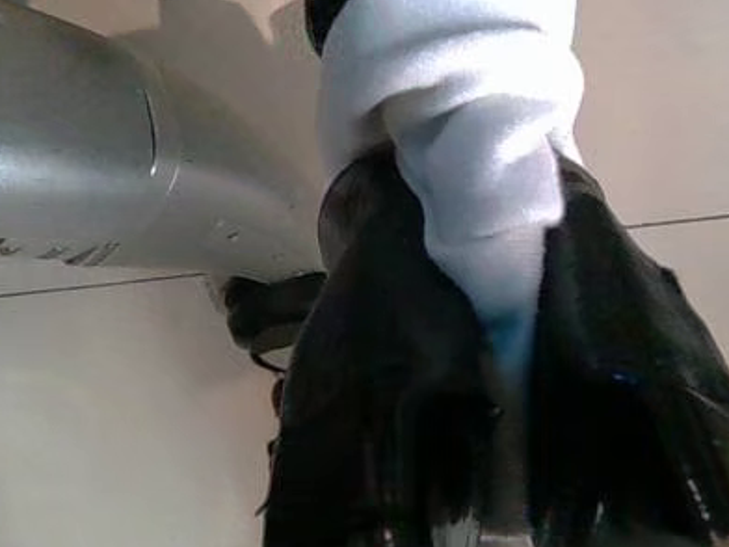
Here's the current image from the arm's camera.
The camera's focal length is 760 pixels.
What distance separates the point at (689,80) from the camera? Use inches.

34.4

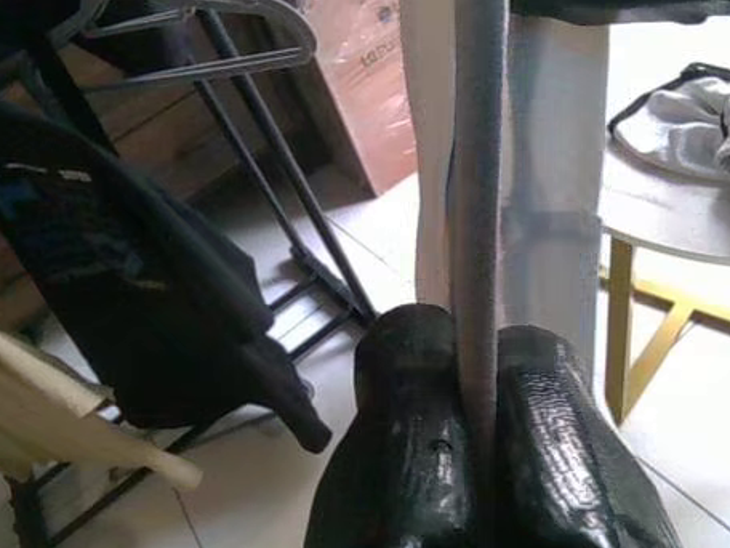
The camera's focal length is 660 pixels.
What distance separates the point at (360,74) from the camera? Use inches.

50.7

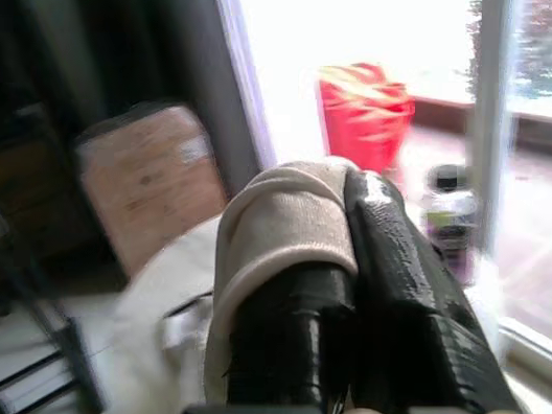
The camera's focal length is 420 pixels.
What distance separates the beige cloth at (280,217) from the camera? Use inches.

2.8

